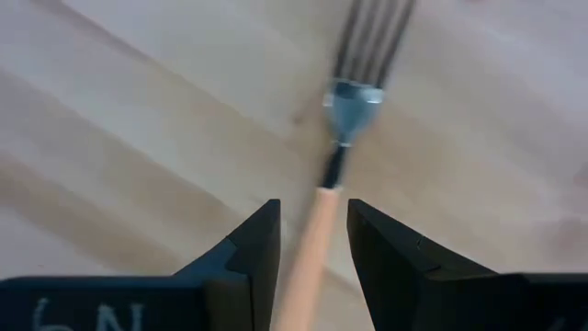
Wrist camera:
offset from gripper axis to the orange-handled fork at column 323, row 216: 0.6 centimetres right and 2.4 centimetres down
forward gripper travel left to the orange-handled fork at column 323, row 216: 4.1 centimetres
